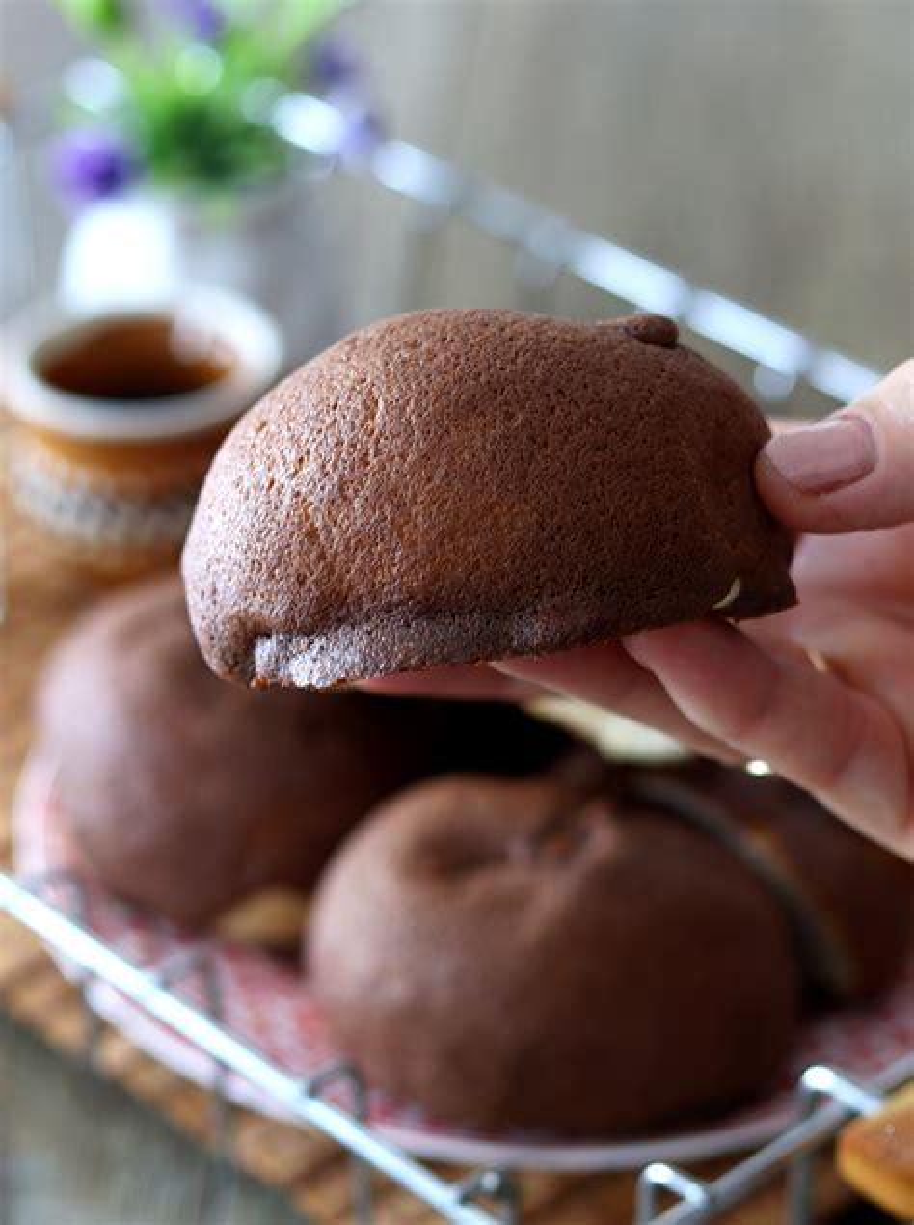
Any idea how far the white vase located at (211, 255) is from the purple flower located at (91, 164) in millimetres? 44 mm
Using depth, how far is the dark coffee in cup located at (134, 357) from pixel (872, 1033) in millimetres? 287 mm
depth check: the dark coffee in cup vs the chocolate bun located at (479, 502), which is farther The dark coffee in cup
